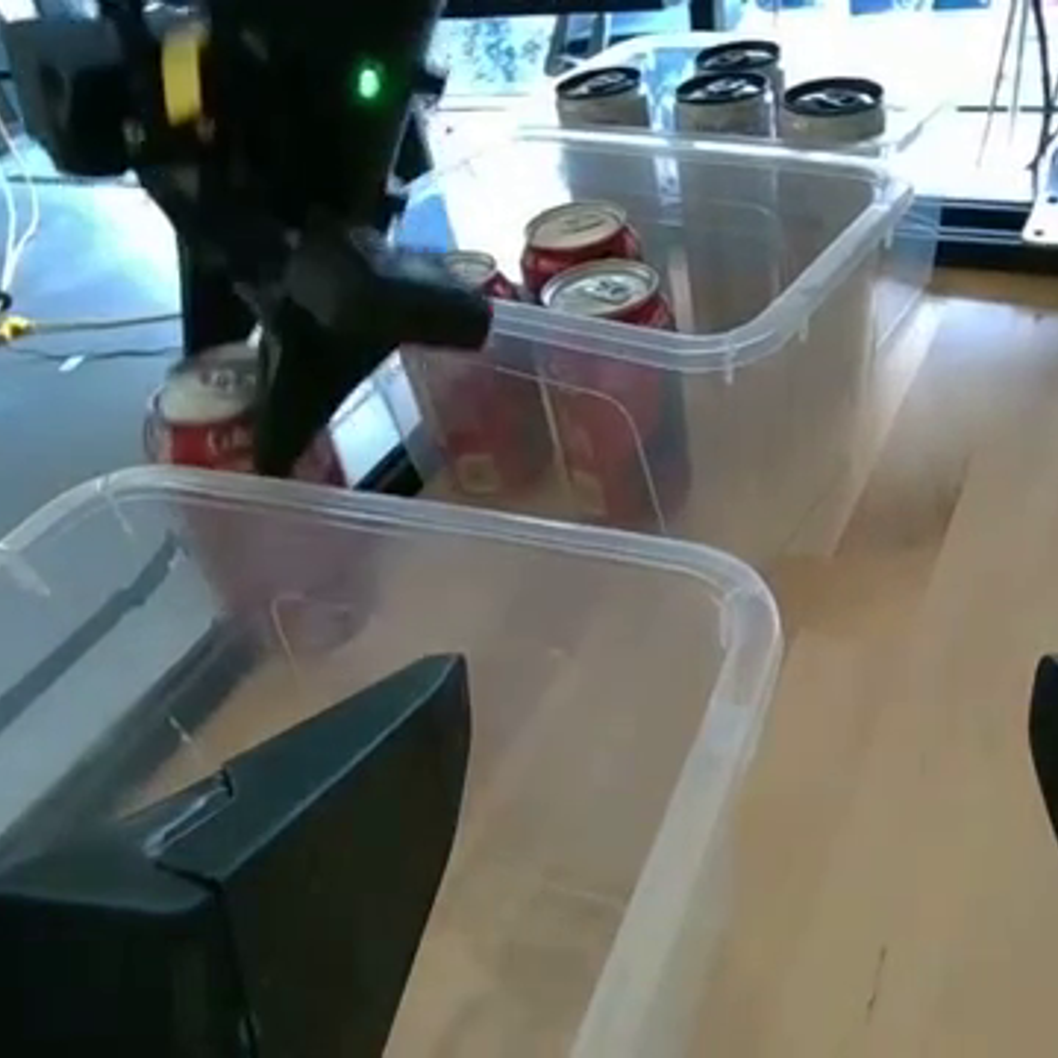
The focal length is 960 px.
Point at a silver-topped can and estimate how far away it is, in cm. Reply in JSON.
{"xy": [833, 116], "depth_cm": 48.9}
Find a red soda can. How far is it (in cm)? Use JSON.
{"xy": [618, 407], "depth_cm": 39.0}
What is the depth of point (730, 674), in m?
0.228
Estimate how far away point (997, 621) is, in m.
0.420
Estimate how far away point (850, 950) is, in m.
0.320
